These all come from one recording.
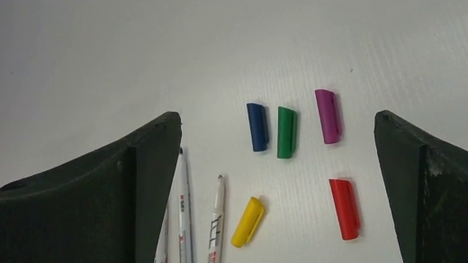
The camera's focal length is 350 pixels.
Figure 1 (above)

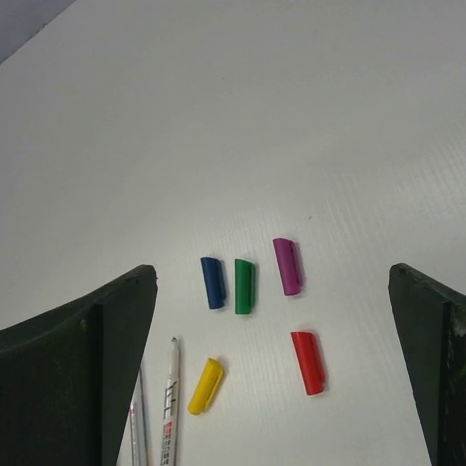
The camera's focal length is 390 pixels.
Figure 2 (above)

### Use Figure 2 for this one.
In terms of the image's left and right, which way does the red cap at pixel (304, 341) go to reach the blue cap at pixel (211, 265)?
left

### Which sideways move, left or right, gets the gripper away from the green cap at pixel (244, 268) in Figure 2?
right

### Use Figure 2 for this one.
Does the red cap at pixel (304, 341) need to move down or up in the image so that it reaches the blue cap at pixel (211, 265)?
up

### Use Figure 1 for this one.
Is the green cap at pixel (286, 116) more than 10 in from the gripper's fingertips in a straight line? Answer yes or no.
no

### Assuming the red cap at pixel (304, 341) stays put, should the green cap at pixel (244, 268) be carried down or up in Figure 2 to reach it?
down

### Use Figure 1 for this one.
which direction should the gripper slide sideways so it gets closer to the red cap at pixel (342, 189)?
right

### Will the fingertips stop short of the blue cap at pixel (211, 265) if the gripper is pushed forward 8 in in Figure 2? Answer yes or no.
no

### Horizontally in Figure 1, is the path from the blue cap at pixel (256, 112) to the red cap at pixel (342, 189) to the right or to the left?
right

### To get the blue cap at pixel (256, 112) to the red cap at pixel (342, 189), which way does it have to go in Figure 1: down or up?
down

